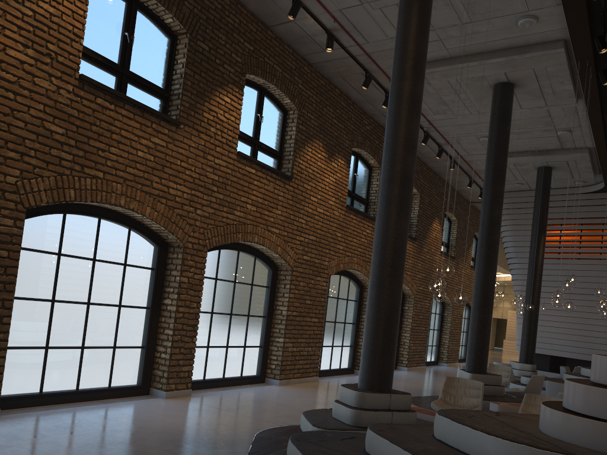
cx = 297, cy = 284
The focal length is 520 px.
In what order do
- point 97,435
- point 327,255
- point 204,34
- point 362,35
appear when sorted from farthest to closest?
1. point 327,255
2. point 362,35
3. point 204,34
4. point 97,435

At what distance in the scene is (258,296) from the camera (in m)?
9.72

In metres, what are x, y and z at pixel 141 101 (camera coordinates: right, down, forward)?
(-2.11, -2.48, 7.09)

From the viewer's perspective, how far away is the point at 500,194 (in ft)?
30.9

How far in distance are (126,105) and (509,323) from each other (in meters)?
33.1

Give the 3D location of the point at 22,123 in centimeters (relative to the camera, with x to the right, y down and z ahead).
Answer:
(-288, -168, 548)

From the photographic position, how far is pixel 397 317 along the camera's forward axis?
5.68m

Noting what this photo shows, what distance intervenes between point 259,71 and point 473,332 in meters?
5.86

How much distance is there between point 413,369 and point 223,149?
1012 centimetres

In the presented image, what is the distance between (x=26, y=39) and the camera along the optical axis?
5.46 meters

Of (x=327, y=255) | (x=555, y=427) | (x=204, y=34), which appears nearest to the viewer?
(x=555, y=427)

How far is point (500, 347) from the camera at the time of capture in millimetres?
43342

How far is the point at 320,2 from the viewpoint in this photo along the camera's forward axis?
7932 mm

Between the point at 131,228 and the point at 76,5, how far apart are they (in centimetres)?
272

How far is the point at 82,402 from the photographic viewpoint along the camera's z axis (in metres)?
6.67

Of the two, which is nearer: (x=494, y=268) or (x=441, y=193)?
(x=494, y=268)

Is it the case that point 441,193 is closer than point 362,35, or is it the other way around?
point 362,35

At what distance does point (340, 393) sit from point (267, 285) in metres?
4.49

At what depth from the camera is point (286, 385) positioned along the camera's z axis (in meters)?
9.98

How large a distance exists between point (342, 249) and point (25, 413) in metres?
7.37

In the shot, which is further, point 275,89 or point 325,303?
point 325,303

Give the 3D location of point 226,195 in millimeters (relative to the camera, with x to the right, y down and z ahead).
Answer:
(-1125, -1393, 8246)

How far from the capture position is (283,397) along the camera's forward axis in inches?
339
